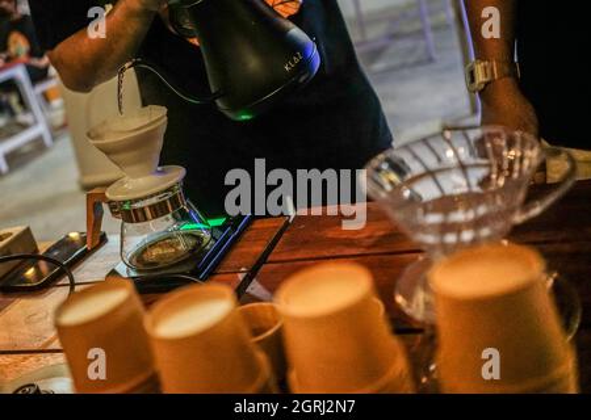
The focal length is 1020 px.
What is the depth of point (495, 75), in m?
1.210
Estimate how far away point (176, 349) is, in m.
0.721
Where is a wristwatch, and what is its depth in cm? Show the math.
Position in the image: (489, 72)
Endpoints: (466, 79), (518, 66)
Span in pixels = sqrt((518 - 466)^2 + (79 - 66)^2) = 54 px
True span ≈ 6.3 cm
Distance from the camera = focal length * true span / span in pixels = 1020 * 6.3 / 54 = 119.0 cm
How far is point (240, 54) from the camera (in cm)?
102.8
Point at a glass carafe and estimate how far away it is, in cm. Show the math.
Position in the image: (160, 230)
Endpoints: (121, 239), (205, 221)
Span in pixels = sqrt((205 - 121)^2 + (239 - 221)^2) = 86 px
True span ≈ 9.5 cm
Distance from the camera = focal length * true span / span in pixels = 1020 * 9.5 / 86 = 112.7 cm
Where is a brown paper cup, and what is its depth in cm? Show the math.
Position in the image: (495, 319)
Endpoints: (476, 247), (516, 387)
Span in pixels = sqrt((516 - 476)^2 + (387 - 247)^2) = 146 px
True span ≈ 10.2 cm
Distance from the camera = focal length * true span / span in pixels = 1020 * 10.2 / 146 = 71.3 cm
